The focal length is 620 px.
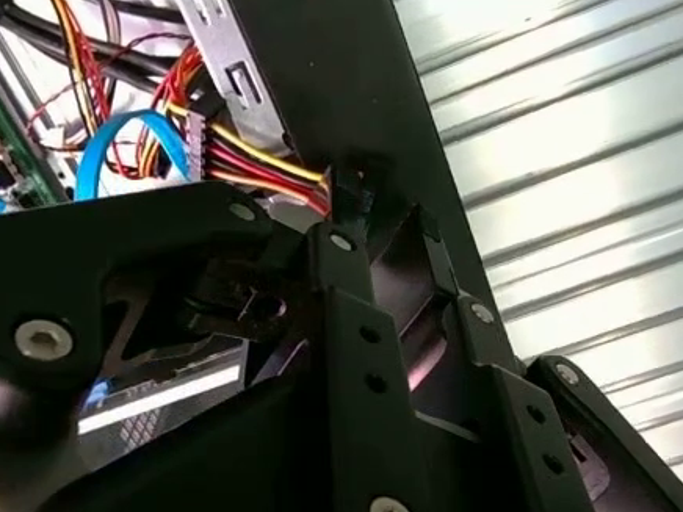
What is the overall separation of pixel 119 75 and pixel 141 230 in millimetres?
186

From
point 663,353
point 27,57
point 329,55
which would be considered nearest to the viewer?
point 329,55

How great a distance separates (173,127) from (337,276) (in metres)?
0.127

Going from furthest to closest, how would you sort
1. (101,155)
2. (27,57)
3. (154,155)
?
1. (27,57)
2. (154,155)
3. (101,155)

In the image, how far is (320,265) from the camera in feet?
0.361

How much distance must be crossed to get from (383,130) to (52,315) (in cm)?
10.4

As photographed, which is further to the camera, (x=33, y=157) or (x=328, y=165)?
(x=33, y=157)

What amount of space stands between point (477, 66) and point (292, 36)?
19.6 centimetres

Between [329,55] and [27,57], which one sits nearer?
[329,55]

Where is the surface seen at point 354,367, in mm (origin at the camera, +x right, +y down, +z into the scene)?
(2, 15, 84)

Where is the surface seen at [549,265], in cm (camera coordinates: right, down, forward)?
(12.4, 0.6, 37.2)

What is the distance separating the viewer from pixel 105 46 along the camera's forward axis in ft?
0.844

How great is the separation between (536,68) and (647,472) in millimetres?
263

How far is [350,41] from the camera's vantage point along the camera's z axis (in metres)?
0.149

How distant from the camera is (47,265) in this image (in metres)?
0.080

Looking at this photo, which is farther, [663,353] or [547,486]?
[663,353]

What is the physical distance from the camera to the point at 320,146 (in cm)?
16.0

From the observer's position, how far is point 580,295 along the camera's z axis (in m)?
0.380

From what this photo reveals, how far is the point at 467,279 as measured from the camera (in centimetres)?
17.5

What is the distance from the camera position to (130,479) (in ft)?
0.212

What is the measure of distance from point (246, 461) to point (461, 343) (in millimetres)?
52

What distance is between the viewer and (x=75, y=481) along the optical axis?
0.215ft

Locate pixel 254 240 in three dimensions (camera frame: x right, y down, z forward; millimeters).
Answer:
(-15, -3, 110)
